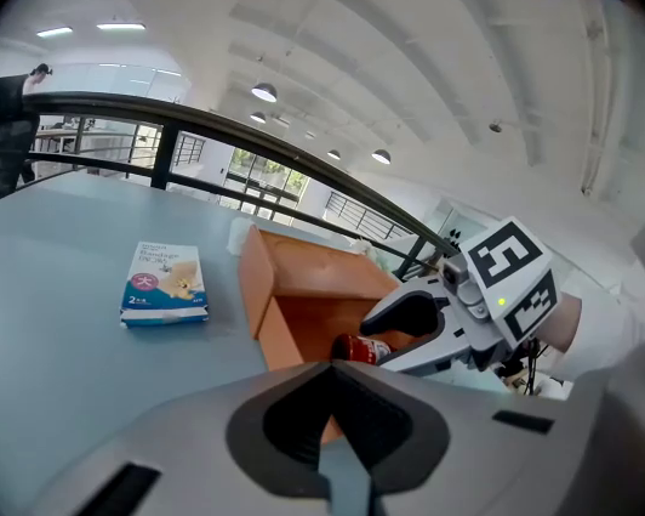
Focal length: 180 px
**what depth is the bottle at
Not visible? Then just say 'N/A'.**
16.7 centimetres

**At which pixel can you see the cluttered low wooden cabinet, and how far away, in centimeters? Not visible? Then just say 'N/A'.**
N/A

